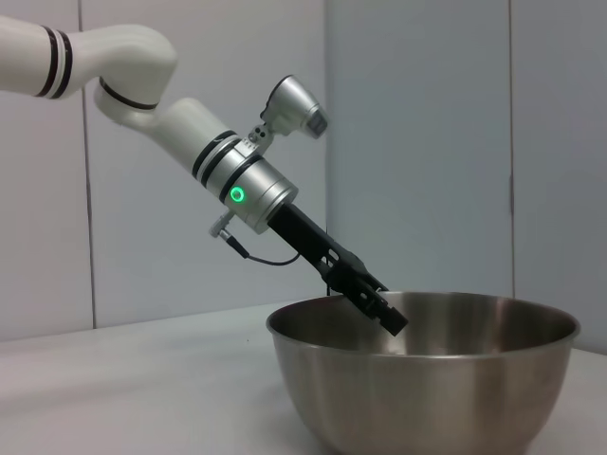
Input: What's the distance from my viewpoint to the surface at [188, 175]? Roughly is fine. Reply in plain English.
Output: The z-distance from the camera to the surface at [188, 175] is 875 millimetres.
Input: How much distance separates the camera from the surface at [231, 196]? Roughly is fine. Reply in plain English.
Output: From the viewpoint of this photo, the surface at [231, 196] is 533 millimetres away.
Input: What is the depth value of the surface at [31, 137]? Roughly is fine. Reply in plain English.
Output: The surface at [31, 137] has a depth from the camera of 750 millimetres.
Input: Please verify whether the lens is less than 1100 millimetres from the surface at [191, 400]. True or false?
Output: True.
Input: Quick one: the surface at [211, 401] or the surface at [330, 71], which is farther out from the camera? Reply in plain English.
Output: In terms of distance to the camera, between the surface at [330, 71] and the surface at [211, 401] the larger belongs to the surface at [330, 71].
